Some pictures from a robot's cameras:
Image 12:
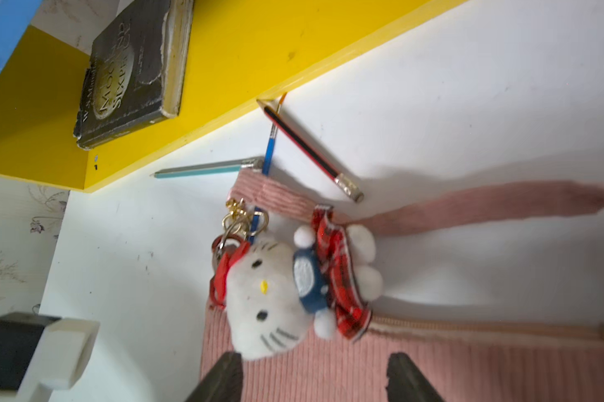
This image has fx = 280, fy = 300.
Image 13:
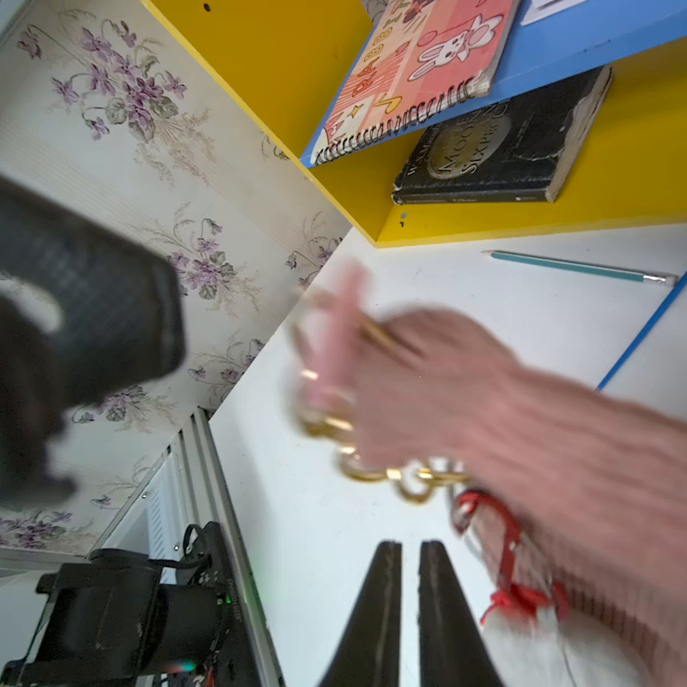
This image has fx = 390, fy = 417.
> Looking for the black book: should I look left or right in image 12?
left
